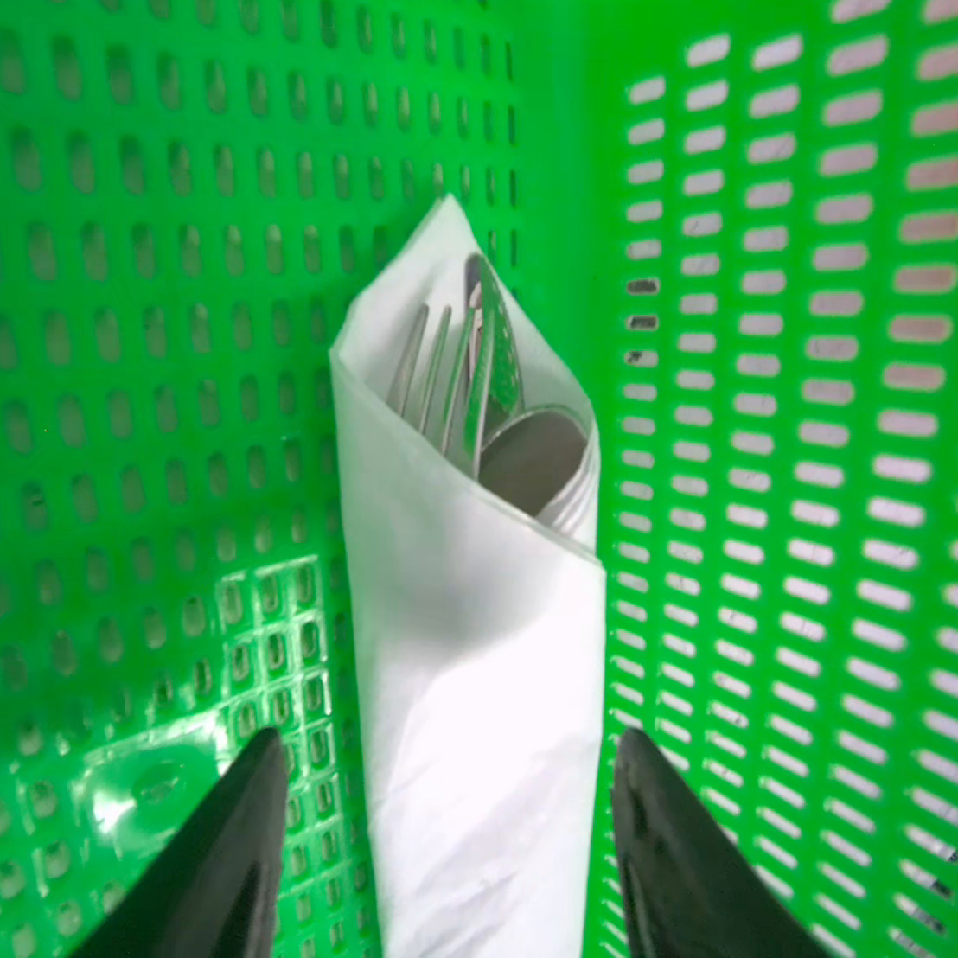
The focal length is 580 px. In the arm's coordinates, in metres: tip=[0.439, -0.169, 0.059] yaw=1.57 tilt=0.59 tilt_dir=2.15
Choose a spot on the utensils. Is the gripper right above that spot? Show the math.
Utensils: pixel (475, 388)
Going straight down, the gripper lands at: (398, 702)
Gap right in the image ≈ 0.021 m
Gap up in the image ≈ 0.054 m
Image right, in the arm's axes = (cos(yaw), sin(yaw)) = (cos(1.57), sin(1.57)) = (0.001, 1.000)
Image up, in the arm's axes = (-sin(yaw), cos(yaw)) = (-1.000, 0.001)
Move = gap right × image right + gap up × image up = 0.021 × (0.001, 1.000) + 0.054 × (-1.000, 0.001) = (-0.054, 0.021) m
Goal = tip + move = (0.439, -0.169) + (-0.054, 0.021) = (0.385, -0.148) m
Length of the move = √((-0.054)² + 0.021²) = 0.058 m
Lined up (within 0.02 m)? 0.058 ≥ 0.02, so no
